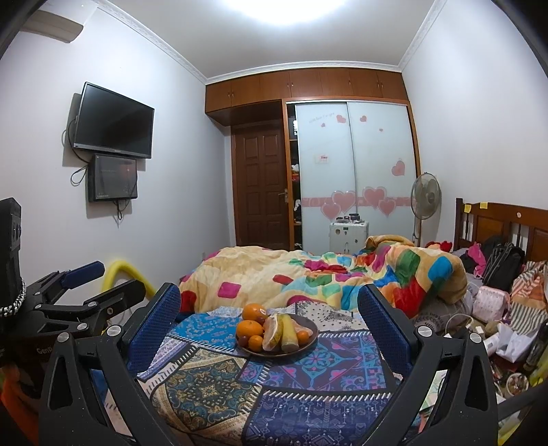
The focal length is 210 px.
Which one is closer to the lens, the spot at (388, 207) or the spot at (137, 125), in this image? the spot at (137, 125)
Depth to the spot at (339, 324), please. 48 cm
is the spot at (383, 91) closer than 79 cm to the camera nope
